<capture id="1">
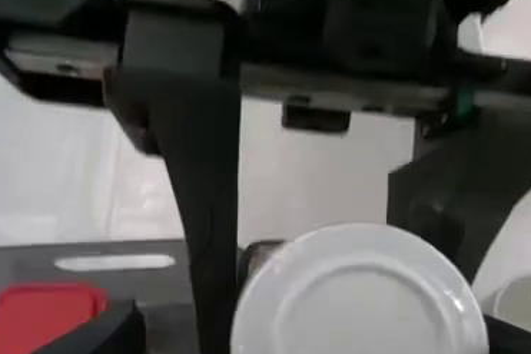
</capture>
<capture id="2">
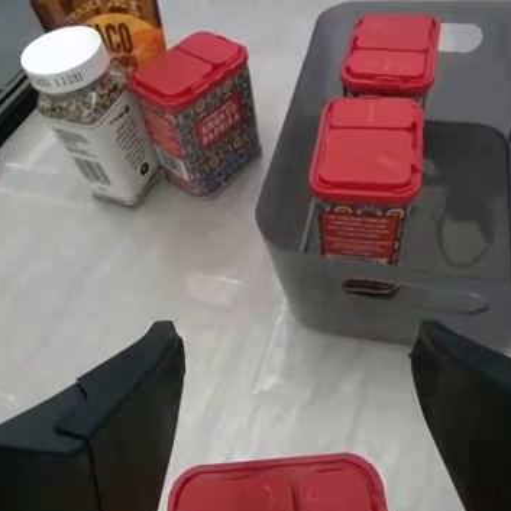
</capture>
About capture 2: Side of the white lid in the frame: left.
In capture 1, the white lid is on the right.
